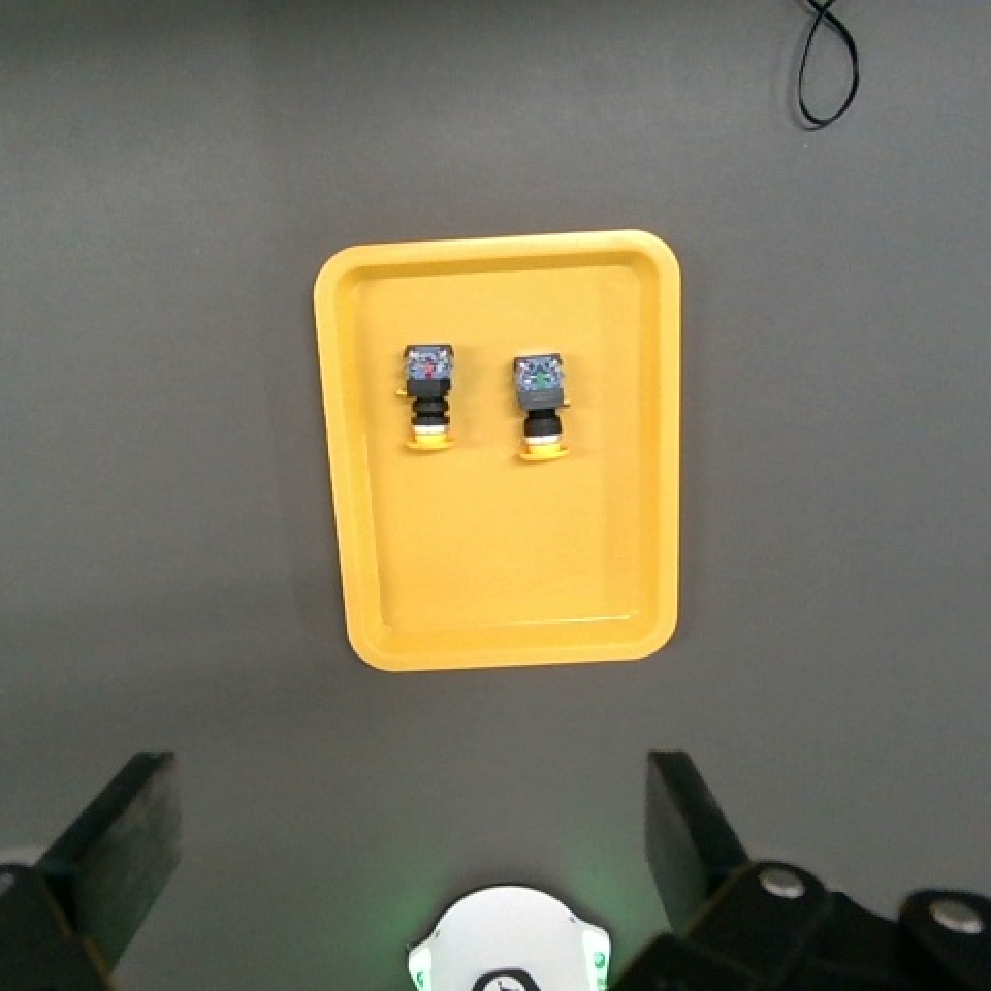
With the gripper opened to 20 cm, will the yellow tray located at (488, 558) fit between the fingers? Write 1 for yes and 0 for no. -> 0
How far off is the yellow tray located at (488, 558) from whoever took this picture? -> approximately 658 mm
